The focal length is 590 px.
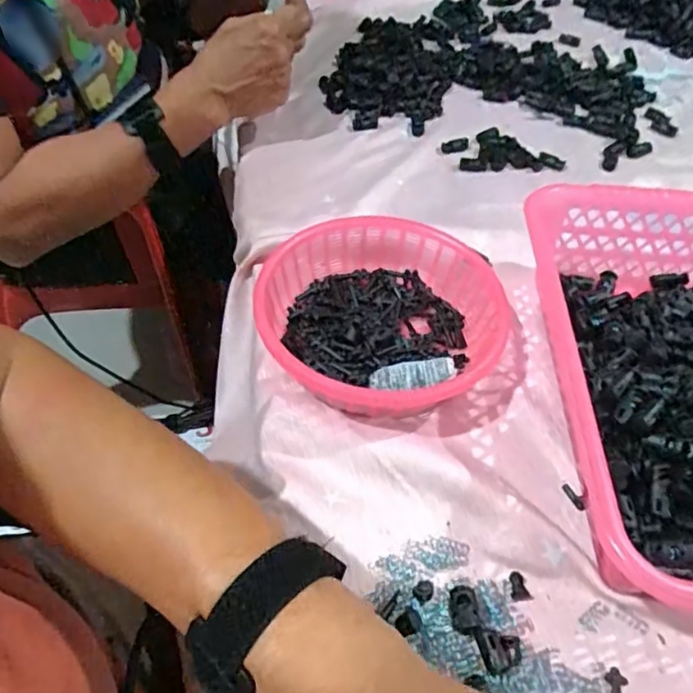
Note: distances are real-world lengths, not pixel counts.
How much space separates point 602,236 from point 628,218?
0.073ft

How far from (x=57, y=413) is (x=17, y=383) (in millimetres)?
23

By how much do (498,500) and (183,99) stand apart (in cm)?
42.9

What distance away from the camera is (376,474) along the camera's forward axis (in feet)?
1.225

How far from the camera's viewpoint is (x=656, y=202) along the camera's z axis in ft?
1.513

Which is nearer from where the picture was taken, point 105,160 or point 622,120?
point 105,160

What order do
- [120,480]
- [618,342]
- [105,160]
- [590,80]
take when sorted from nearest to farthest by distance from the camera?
1. [120,480]
2. [618,342]
3. [105,160]
4. [590,80]

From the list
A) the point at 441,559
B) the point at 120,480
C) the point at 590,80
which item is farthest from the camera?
the point at 590,80

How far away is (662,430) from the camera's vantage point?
0.333 m

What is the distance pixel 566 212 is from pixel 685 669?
310 millimetres

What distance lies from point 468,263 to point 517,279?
0.060 metres

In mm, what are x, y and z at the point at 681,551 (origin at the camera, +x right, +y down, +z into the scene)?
(165, 101, 299)

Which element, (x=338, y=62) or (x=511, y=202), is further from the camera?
(x=338, y=62)

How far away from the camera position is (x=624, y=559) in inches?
11.50

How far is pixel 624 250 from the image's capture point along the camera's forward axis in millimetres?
484

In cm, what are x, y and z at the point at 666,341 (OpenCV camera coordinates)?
(21.0, -0.3, 39.8)

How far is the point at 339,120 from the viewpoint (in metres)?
0.639

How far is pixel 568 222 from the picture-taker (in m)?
0.470

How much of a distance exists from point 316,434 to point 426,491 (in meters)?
0.078

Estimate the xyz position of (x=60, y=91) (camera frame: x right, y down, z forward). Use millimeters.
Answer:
(-265, -236, 540)

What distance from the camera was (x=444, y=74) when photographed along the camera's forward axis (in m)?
0.703

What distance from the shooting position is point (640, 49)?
0.789 metres

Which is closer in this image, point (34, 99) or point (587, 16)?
point (34, 99)
